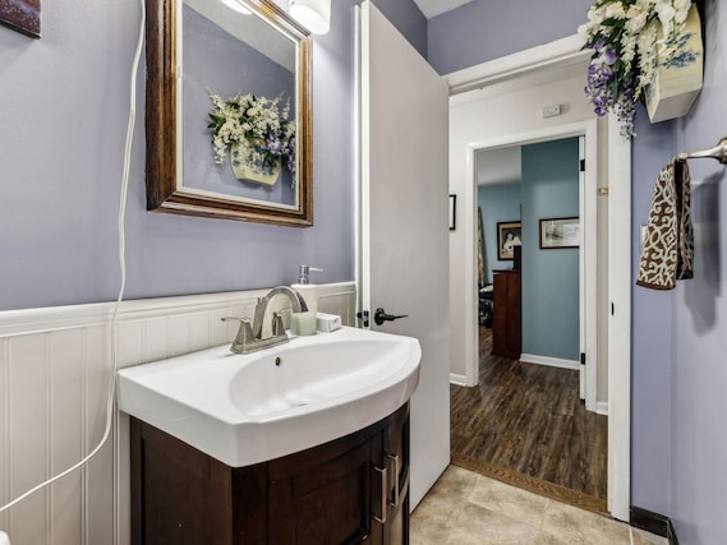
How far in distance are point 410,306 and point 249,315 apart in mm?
747

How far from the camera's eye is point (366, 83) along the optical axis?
1283 millimetres

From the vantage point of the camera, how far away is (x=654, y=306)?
1406 mm

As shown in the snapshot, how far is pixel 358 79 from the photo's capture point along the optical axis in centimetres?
134

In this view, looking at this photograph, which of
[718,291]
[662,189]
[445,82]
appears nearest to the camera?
[718,291]

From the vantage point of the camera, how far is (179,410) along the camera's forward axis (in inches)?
23.5

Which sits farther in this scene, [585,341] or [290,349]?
[585,341]

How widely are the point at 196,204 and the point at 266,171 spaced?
0.27 meters

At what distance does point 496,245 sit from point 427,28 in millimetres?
4769

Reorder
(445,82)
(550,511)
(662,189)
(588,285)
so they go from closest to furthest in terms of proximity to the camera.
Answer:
(662,189), (550,511), (445,82), (588,285)

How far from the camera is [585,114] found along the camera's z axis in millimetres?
2538

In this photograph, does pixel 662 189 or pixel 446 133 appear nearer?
pixel 662 189

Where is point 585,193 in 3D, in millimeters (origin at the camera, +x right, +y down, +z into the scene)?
(1658, -591, 2565)

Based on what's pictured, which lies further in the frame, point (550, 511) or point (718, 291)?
point (550, 511)

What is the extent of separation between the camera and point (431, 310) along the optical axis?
1.70 meters

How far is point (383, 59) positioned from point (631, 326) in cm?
150

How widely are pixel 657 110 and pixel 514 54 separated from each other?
78cm

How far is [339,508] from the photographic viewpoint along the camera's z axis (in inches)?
25.8

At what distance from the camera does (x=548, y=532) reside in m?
1.40

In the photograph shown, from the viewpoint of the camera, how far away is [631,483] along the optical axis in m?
1.46

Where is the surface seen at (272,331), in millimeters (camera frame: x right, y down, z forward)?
(-247, 160, 960)

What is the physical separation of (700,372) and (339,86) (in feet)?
5.05

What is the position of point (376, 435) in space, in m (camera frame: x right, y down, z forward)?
(0.03, 0.33, 0.70)
